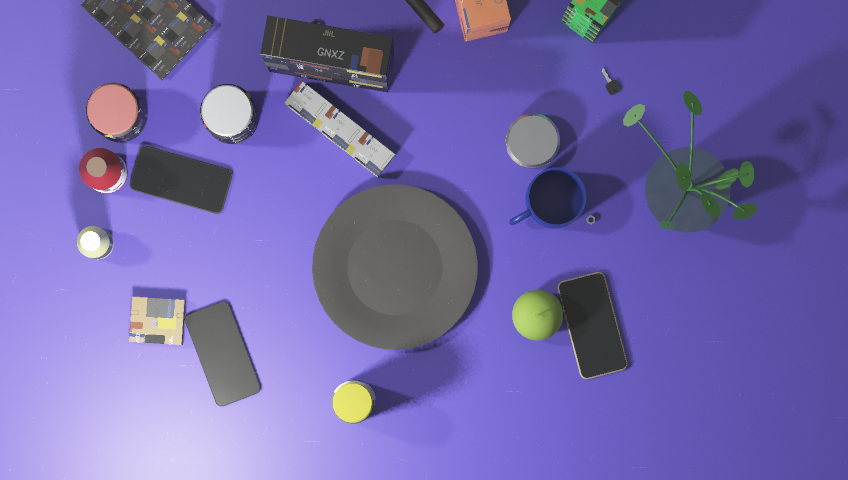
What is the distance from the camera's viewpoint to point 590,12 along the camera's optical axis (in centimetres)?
465.3

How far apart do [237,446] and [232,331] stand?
0.593 feet

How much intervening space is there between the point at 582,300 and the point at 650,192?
0.725 feet

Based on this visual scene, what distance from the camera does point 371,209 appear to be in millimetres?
4851

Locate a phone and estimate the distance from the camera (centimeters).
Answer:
(592,325), 484.9 centimeters

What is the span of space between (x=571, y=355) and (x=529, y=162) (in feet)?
1.020

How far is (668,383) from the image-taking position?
4855 mm

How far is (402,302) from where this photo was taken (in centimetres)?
485.4

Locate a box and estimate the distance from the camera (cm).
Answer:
[157,320], 482.8 cm

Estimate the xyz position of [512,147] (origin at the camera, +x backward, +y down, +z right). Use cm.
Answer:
(-483.2, -14.5, 13.8)

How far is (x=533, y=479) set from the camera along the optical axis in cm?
484.9

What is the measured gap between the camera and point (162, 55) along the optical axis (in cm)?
484.8

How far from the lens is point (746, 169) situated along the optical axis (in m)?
4.648

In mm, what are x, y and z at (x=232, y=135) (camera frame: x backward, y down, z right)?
(-4723, -160, -293)

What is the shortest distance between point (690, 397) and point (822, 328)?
0.234 meters

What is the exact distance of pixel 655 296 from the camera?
4.859 m
